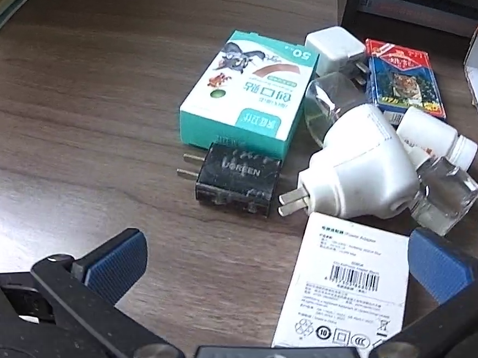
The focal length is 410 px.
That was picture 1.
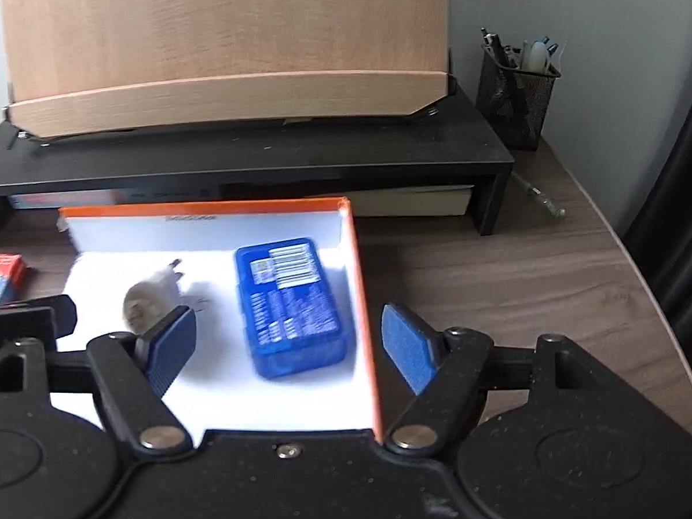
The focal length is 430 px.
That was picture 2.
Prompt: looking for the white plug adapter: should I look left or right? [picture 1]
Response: right

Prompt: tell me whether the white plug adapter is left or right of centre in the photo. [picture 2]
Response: left

